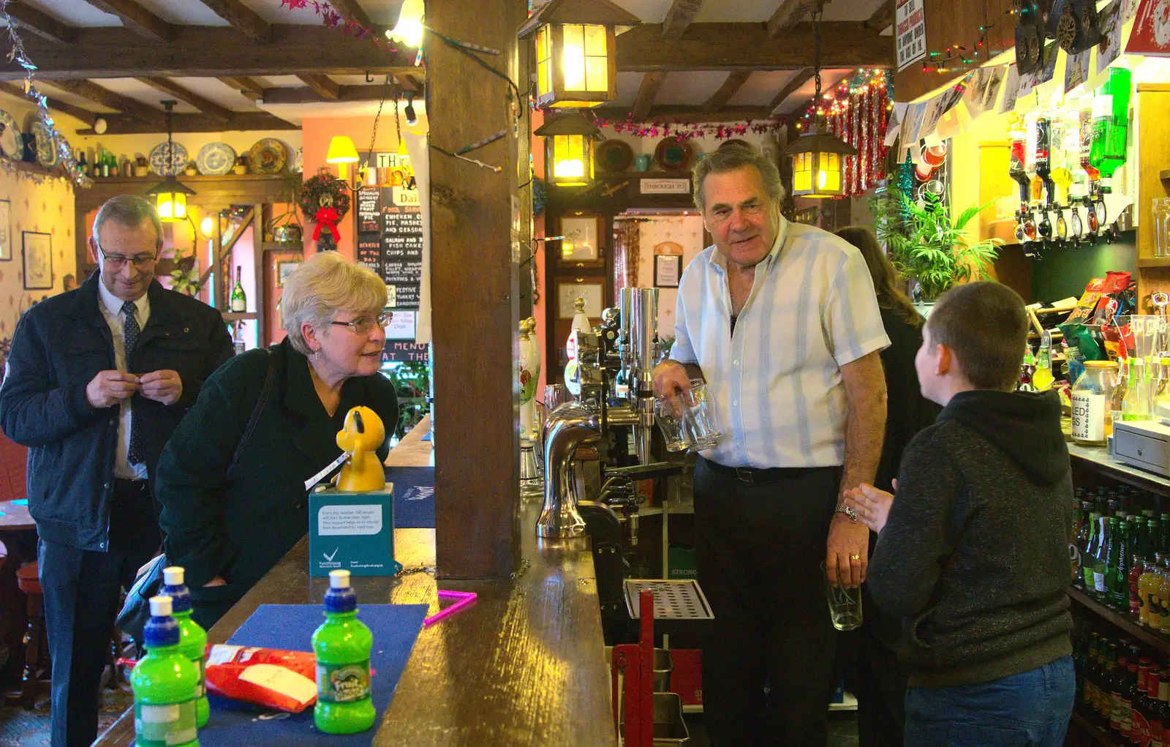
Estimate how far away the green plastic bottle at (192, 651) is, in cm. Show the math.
Edge pixels: (165, 567), (207, 721)
Actual size ≈ 19.3 cm
Size in pixels = √((207 - 165)² + (721 - 567)²) = 160 px
Focal length ≈ 980 px
Distance = focal length × actual size / size in pixels = 980 × 19.3 / 160 = 118.2 cm
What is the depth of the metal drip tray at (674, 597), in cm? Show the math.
Edge pixels: (625, 599), (707, 600)
Actual size ≈ 20.8 cm
Size in pixels = √((707 - 625)² + (600 - 599)²) = 82 px
Distance = focal length × actual size / size in pixels = 980 × 20.8 / 82 = 248.6 cm
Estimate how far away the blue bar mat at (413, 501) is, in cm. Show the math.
Edge pixels: (410, 466), (410, 527)
Actual size ≈ 18.2 cm
Size in pixels = 527 - 466 = 61 px
Distance = focal length × actual size / size in pixels = 980 × 18.2 / 61 = 292.4 cm
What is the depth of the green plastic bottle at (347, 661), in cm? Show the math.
Edge pixels: (340, 569), (345, 733)
Actual size ≈ 20.0 cm
Size in pixels = √((345 - 340)² + (733 - 569)²) = 164 px
Distance = focal length × actual size / size in pixels = 980 × 20.0 / 164 = 119.5 cm
